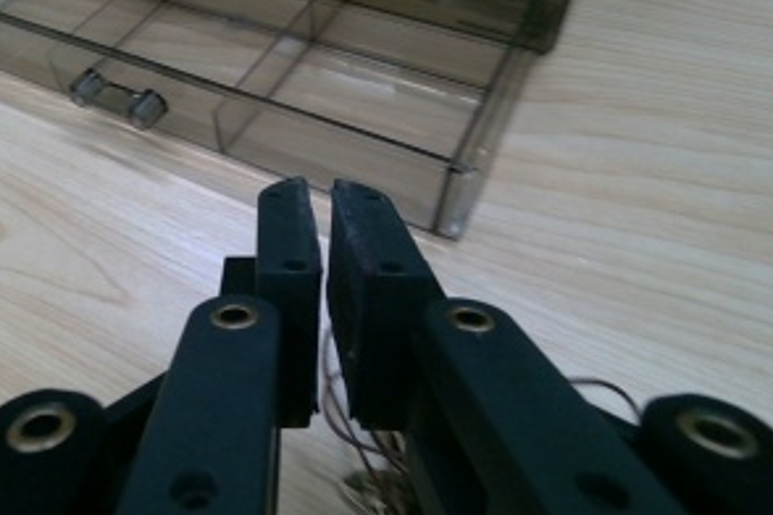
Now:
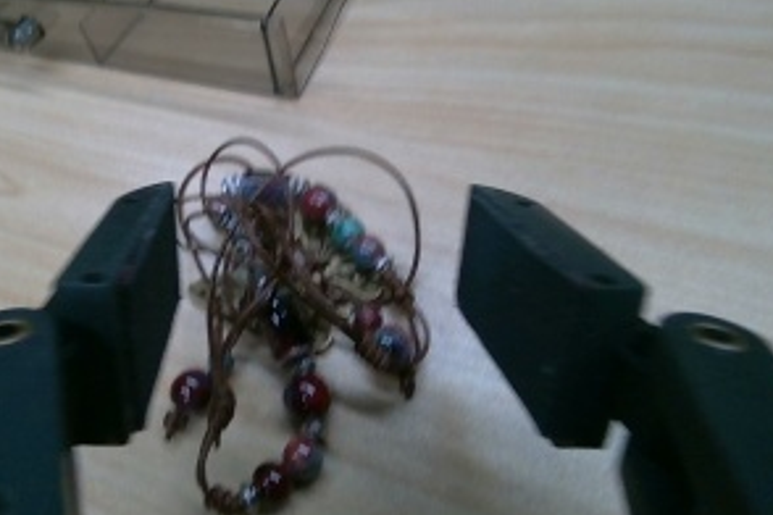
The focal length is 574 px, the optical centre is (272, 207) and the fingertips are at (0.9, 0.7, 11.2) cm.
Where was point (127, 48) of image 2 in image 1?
[252, 138]
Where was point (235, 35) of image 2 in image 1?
[397, 157]
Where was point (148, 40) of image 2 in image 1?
[277, 133]
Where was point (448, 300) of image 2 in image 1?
out of view
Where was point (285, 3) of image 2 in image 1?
[473, 143]
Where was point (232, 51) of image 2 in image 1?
[384, 169]
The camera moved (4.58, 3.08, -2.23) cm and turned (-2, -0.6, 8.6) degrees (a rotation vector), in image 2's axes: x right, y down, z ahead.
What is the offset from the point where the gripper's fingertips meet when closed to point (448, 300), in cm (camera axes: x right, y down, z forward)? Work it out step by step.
In image 1: out of view, so can't triangulate
Estimated depth ≈ 13.5 cm
Right of the camera = (x - centre x) × depth / focal length = (448 - 272) × 13.5 / 574 = 4.1 cm
Down from the camera = (y - centre y) × depth / focal length = (300 - 207) × 13.5 / 574 = 2.2 cm
Offset = (right, down, depth) - fingertips = (4.1, 2.2, 13.5) - (0.9, 0.7, 11.2) = (3.2, 1.5, 2.3) cm
If I closed now, would that point be between the fingertips? no
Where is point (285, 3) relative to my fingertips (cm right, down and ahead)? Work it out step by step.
In image 1: (473, 143)
Lens distortion: small
With the camera's turn undone = (473, 143) rotated by (2, 0.6, -8.6) degrees = (467, 92)
Shift in x = 467 - 285 = 182 px
Pixels from centre = 467 - 272 = 195 px
Depth = (focal length × move right - pixels from centre × move ahead) / shift = (574 × 4.58 - 195 × (-2.23)) / 182 = (2628.92 - (-434.85)) / 182 = 3063.77 / 182 = 16.8 cm
Right of the camera = (x - centre x) × depth / focal length = (285 - 272) × 16.8 / 574 = 0.4 cm
Down from the camera = (y - centre y) × depth / focal length = (3 - 207) × 16.8 / 574 = -6.0 cm
Offset = (right, down, depth) - fingertips = (0.4, -6.0, 16.8) - (0.9, 0.7, 11.2) = (-0.5, -6.7, 5.6) cm
If I closed now, would that point be between the fingertips? no
